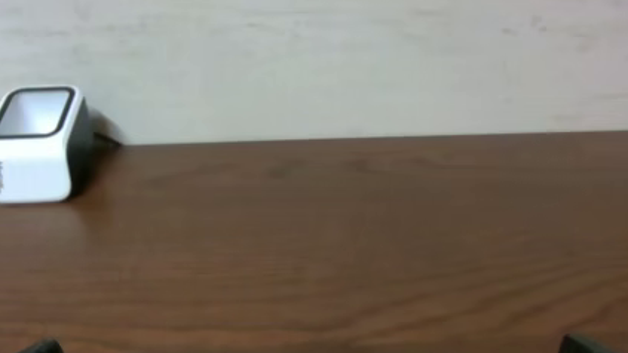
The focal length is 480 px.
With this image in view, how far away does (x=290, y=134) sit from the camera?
24.44 inches

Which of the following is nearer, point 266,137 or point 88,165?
point 88,165

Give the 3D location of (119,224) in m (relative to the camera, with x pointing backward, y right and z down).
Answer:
(-0.440, -0.180, 0.045)

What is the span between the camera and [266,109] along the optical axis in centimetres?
60.5

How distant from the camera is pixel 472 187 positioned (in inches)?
19.95

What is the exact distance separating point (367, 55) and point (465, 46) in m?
0.119

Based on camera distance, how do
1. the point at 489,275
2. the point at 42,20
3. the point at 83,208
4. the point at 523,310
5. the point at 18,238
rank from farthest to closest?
the point at 42,20 > the point at 83,208 > the point at 18,238 > the point at 489,275 > the point at 523,310

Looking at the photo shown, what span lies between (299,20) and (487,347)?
0.406 metres

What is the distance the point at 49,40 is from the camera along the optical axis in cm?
54.7

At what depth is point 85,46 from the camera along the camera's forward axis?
0.554 m

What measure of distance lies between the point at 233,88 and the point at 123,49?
132 mm

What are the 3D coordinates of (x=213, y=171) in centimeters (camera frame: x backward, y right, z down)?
(-53.7, -11.3, -0.5)

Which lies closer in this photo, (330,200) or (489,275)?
(489,275)

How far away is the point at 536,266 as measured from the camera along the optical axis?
0.389m

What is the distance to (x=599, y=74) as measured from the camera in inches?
24.39

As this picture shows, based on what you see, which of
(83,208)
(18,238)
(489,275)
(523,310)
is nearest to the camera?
(523,310)

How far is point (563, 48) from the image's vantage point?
1.975 feet

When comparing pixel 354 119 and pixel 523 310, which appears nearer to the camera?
pixel 523 310

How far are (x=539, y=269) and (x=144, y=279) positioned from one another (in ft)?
1.031

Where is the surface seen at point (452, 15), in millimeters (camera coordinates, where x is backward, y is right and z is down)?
(-574, 160, -186)

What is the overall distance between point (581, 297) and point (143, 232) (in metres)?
0.364

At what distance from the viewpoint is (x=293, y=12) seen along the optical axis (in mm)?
557

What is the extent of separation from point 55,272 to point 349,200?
0.269m
